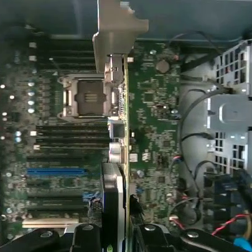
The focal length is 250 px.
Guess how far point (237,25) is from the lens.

34.8 cm

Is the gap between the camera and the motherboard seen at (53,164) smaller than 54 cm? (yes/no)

yes

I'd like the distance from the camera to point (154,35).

38.0 cm

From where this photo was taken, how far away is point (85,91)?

38.4 cm

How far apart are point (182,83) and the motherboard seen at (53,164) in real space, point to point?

24.8 cm

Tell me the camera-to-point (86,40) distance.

38.6 cm

